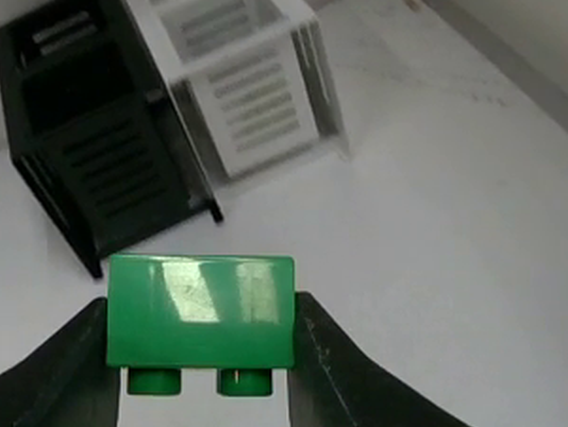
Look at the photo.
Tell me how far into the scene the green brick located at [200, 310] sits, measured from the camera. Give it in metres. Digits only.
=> 0.126
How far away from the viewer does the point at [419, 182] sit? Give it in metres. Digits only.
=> 0.538
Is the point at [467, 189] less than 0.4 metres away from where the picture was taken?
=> no
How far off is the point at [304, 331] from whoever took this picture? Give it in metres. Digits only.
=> 0.121
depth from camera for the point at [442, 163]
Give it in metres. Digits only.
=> 0.546
